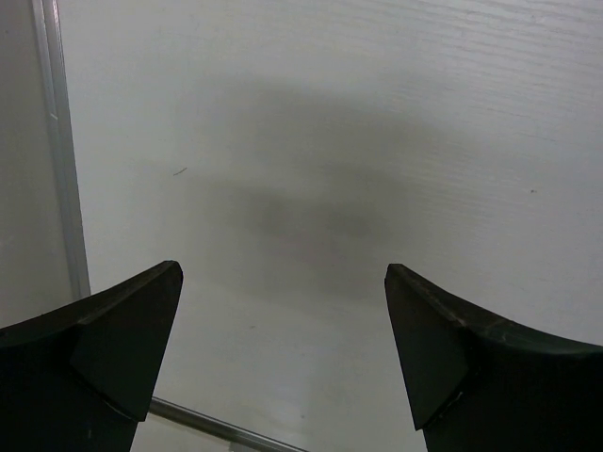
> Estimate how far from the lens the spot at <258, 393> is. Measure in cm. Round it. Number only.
34
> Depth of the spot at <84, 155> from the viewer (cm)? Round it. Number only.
27
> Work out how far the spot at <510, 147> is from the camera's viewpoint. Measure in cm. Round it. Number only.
20
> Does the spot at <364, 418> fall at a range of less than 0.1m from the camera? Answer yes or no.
No.
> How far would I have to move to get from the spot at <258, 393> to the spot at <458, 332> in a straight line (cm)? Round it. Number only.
29
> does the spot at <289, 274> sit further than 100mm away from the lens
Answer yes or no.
Yes.
